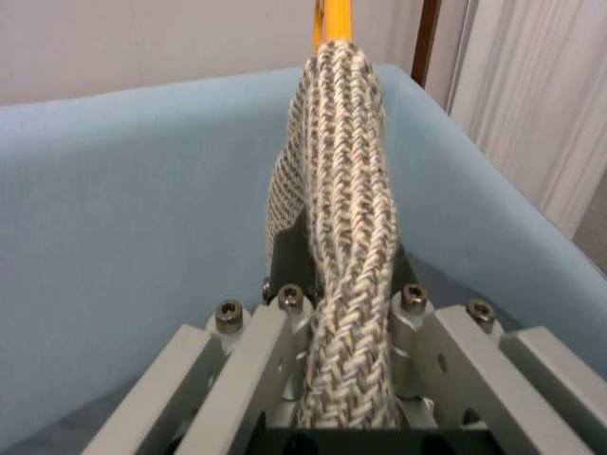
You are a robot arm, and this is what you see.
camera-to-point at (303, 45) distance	0.765 m
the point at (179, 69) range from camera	0.619 m
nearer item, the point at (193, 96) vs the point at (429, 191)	the point at (193, 96)
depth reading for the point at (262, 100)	0.601 m
